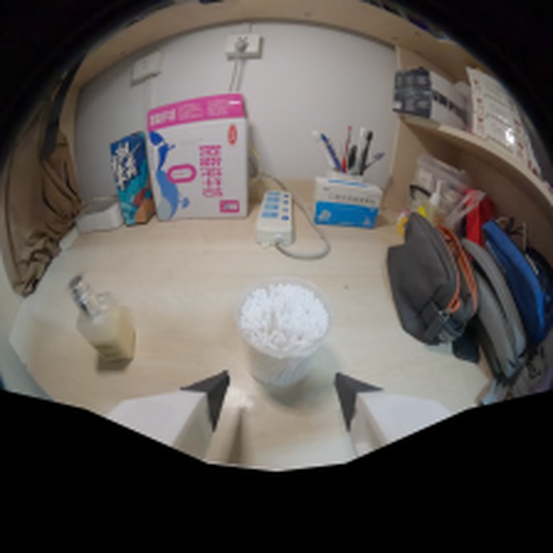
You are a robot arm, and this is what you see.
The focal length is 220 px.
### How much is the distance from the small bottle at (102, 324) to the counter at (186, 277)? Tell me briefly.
They're about 16.6 centimetres apart.

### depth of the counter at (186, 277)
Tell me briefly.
31.5 centimetres or so.

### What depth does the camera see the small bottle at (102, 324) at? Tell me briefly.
About 16.1 centimetres from the camera.

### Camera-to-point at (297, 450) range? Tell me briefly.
Its depth is about 14.8 centimetres.

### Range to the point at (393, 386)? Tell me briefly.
I'd estimate 19.3 centimetres.

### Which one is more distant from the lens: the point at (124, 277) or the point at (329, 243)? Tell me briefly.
The point at (329, 243), it's more distant.

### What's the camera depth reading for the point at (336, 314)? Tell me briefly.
The depth is 27.3 centimetres.

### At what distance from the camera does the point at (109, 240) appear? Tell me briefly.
Its depth is about 40.2 centimetres.

